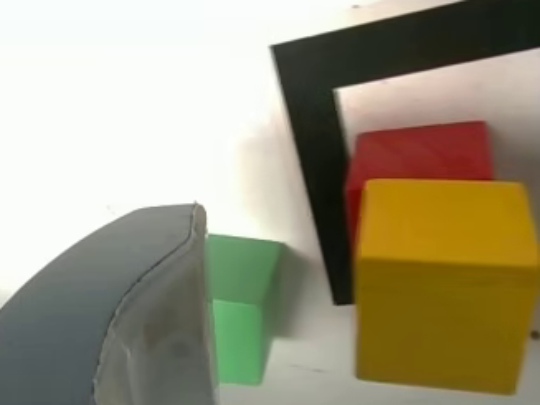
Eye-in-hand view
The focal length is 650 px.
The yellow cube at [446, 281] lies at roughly 153 mm from the camera.
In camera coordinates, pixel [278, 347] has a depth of 279 mm.
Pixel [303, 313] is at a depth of 267 mm.
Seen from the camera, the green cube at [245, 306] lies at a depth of 217 mm.
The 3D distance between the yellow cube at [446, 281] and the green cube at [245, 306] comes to 82 mm.
